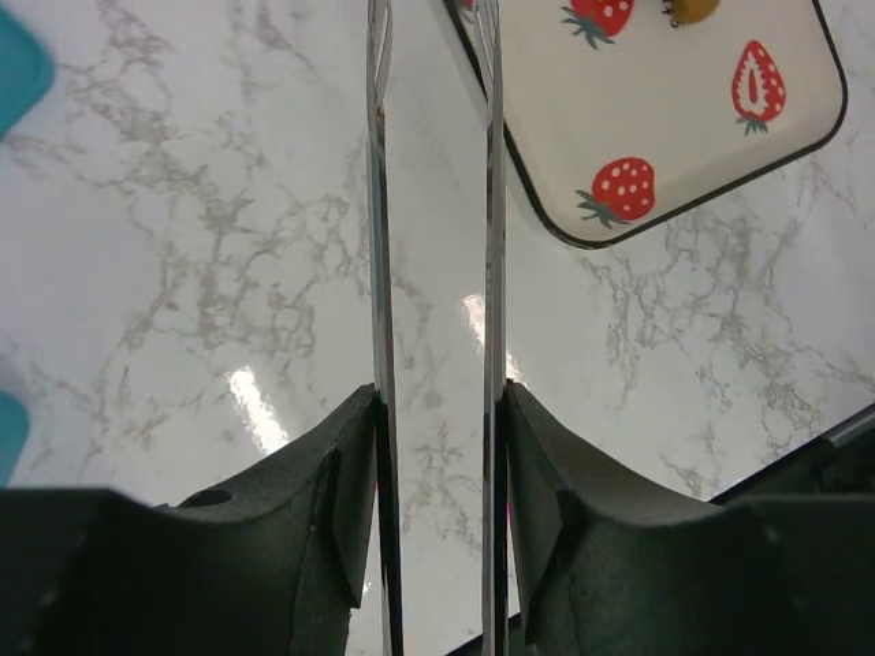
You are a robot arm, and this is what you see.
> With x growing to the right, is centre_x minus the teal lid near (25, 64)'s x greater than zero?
yes
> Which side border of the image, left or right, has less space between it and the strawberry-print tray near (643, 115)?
right
